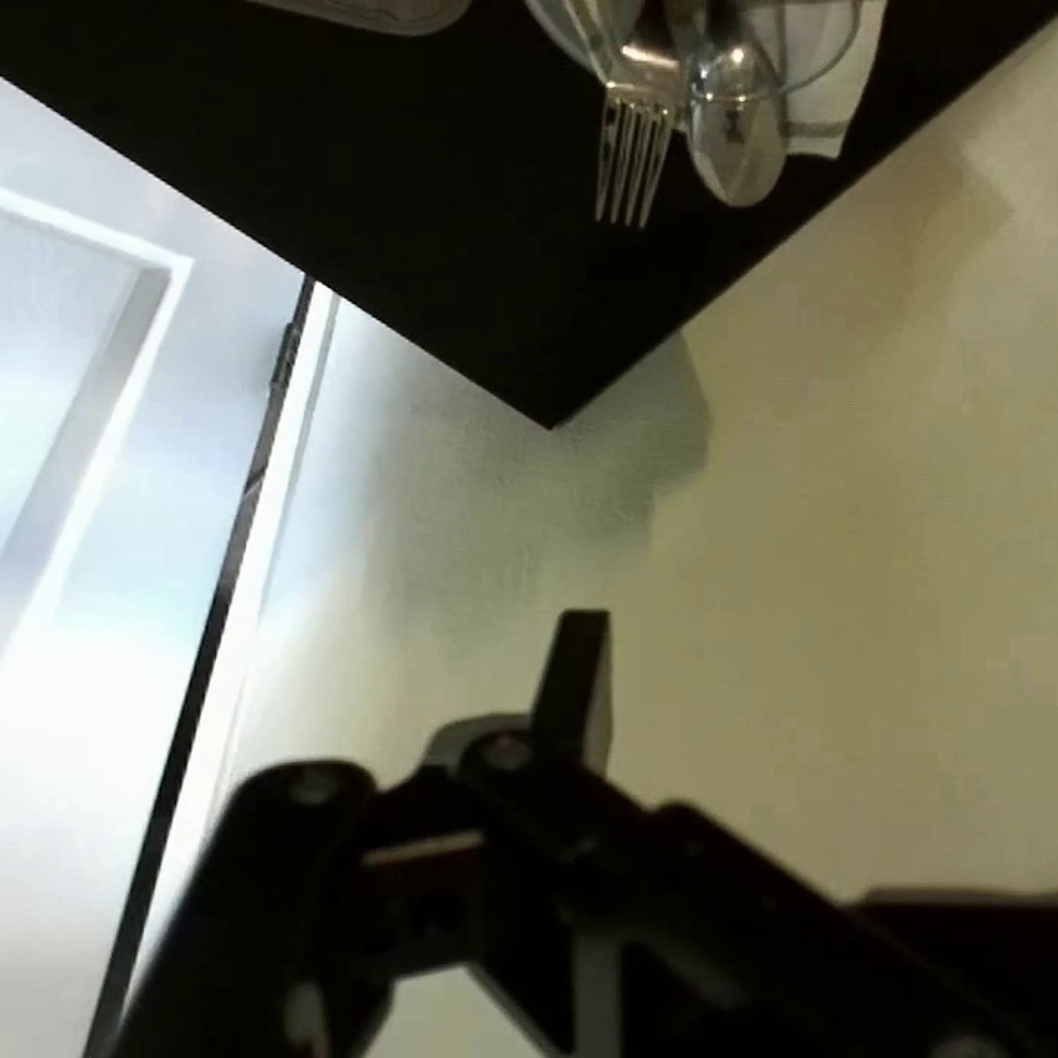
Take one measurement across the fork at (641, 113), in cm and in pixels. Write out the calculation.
Physical size ≈ 2.5 cm
Opposite edges: (603, 110), (677, 116)
Size in pixels = √((677 − 603)² + (116 − 110)²) = 74 px
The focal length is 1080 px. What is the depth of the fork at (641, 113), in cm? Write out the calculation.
Distance from the camera = focal length × physical size ÷ size in pixels = 1080 × 2.5 ÷ 74 = 36.5 cm
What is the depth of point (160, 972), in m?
0.08
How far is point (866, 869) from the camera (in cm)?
34.8
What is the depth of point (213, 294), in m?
1.18
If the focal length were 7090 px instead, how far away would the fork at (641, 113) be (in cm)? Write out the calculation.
Distance from the camera = focal length × physical size ÷ size in pixels = 7090 × 2.5 ÷ 74 = 239.5 cm
